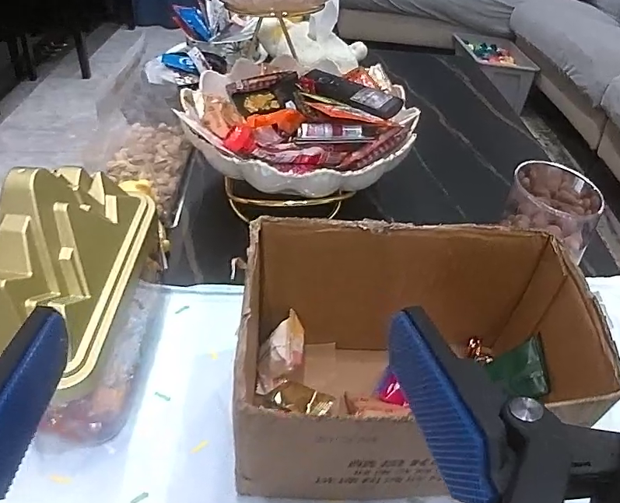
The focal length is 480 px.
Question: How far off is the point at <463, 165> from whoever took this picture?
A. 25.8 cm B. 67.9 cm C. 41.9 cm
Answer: B. 67.9 cm

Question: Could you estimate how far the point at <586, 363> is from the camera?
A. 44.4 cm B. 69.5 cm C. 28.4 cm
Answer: C. 28.4 cm

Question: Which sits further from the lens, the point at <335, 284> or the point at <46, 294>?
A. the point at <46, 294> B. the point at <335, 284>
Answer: B. the point at <335, 284>

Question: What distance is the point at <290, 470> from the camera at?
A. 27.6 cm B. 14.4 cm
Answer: A. 27.6 cm

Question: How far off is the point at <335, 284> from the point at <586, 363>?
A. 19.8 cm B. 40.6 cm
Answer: A. 19.8 cm

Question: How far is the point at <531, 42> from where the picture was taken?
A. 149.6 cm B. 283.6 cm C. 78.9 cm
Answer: A. 149.6 cm

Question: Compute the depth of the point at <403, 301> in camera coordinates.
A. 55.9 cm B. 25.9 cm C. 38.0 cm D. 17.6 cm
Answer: C. 38.0 cm

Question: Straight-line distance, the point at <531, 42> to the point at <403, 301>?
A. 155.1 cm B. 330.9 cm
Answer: A. 155.1 cm

